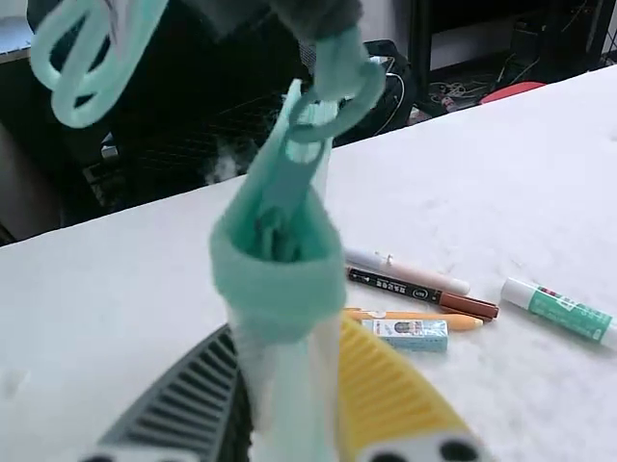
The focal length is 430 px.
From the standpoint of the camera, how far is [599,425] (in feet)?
0.825

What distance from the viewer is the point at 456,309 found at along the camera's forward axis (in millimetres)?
327

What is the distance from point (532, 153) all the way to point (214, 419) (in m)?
0.498

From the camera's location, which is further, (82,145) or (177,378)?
(82,145)

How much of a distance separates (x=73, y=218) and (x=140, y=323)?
1194 mm

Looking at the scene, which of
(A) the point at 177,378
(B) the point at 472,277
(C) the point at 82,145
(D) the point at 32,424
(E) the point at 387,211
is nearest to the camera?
(A) the point at 177,378

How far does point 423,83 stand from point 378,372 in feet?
8.141

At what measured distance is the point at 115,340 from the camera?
1.133 ft

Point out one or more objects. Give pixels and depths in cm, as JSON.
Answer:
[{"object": "glue stick", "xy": [557, 310], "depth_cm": 30.2}]

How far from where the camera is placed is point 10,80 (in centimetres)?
122.5

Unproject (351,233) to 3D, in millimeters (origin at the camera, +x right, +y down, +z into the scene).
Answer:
(41, 1, 416)

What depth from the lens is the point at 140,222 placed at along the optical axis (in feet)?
1.520

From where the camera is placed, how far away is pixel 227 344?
0.109 m

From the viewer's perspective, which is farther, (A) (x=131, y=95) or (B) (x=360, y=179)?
(A) (x=131, y=95)

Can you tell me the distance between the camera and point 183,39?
70.3 cm

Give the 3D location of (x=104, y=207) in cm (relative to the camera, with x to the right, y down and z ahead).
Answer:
(-72.9, -8.9, 156.3)

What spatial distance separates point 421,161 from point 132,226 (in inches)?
12.91

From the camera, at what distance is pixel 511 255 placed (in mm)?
369
